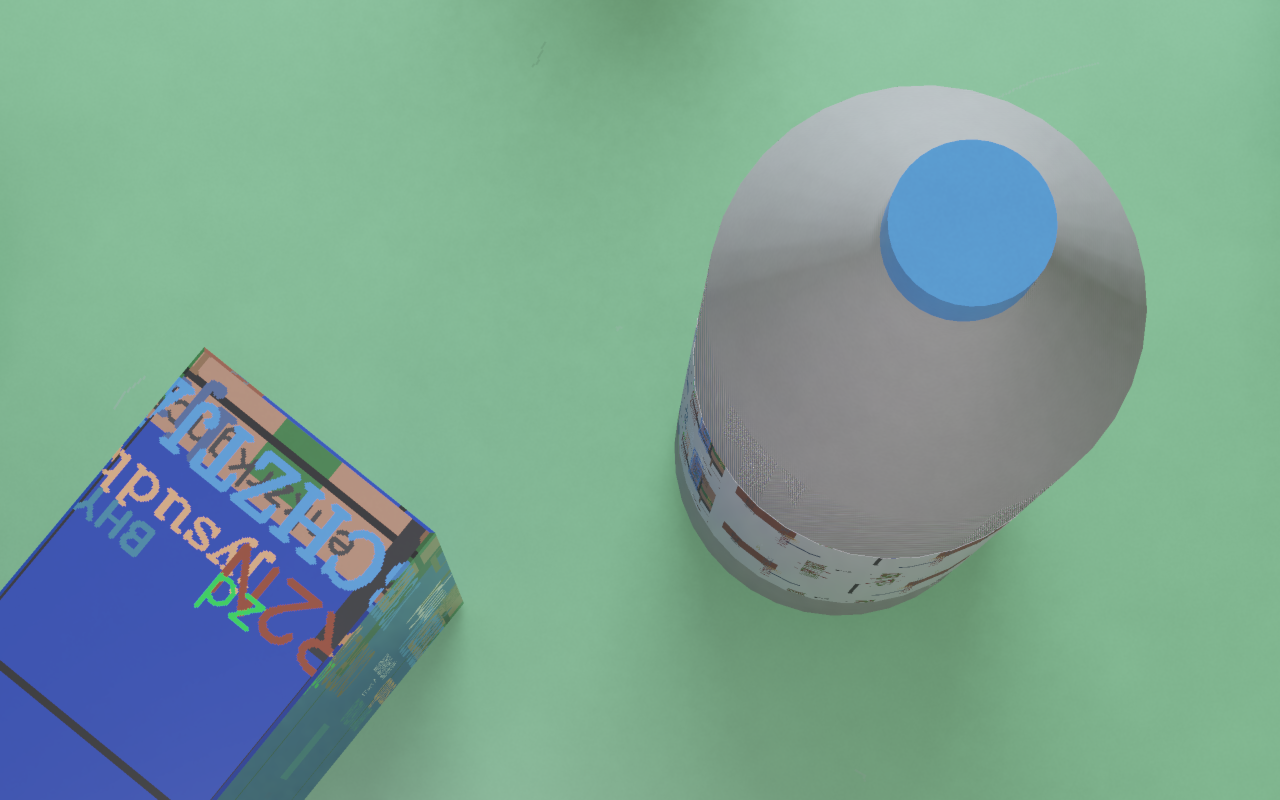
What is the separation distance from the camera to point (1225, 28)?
0.915m

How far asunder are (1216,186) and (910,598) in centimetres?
14.1

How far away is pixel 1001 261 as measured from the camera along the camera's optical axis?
58.7cm

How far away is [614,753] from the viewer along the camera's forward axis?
2.898 feet

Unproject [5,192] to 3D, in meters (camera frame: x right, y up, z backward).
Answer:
(-0.171, 0.056, -0.902)

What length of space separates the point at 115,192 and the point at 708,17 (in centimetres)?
16.8

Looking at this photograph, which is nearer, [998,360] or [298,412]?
[998,360]

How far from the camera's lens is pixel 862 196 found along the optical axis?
0.623 meters

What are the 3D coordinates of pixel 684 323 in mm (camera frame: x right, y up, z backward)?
(12, 21, -900)

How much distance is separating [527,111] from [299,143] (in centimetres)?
6.2

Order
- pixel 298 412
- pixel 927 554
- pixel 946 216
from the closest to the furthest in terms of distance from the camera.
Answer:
pixel 946 216
pixel 927 554
pixel 298 412

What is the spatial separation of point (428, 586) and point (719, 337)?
14.5 cm

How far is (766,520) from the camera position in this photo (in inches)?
29.46

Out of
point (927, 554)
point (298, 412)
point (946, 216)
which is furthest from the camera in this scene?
point (298, 412)

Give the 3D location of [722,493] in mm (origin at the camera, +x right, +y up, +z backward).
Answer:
(19, -22, -776)

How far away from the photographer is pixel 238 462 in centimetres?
71.3

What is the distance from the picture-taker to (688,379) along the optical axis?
0.776 meters

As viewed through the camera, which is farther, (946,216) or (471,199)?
(471,199)

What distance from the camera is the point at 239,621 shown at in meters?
0.708

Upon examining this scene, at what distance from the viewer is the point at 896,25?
2.997 feet

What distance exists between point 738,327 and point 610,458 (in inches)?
9.58

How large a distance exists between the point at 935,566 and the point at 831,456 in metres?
0.131
